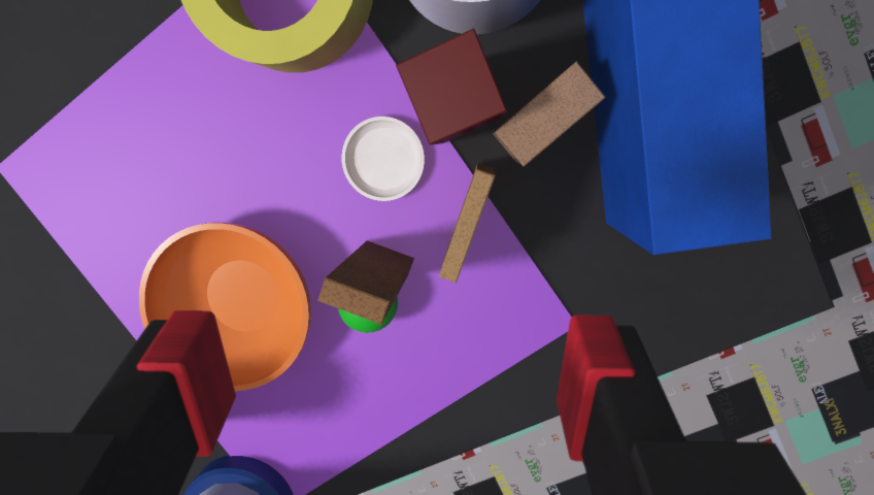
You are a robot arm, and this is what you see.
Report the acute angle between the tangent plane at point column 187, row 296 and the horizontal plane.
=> 32 degrees.
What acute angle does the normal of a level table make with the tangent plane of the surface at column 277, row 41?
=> 90 degrees.
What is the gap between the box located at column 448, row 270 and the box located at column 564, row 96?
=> 0.015 m.
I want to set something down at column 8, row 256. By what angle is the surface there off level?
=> 0 degrees.
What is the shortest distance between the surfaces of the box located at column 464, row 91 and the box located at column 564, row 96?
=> 0.004 m.
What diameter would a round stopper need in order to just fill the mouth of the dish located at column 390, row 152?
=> 0.054 m.
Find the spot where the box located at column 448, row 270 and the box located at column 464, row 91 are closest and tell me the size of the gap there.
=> 0.022 m.
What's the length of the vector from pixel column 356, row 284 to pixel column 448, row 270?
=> 0.054 m.
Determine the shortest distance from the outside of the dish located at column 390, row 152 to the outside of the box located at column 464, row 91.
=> 0.014 m.
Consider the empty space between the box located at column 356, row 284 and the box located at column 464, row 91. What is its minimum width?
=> 0.085 m.
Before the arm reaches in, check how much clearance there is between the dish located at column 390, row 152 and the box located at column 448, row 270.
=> 0.034 m.
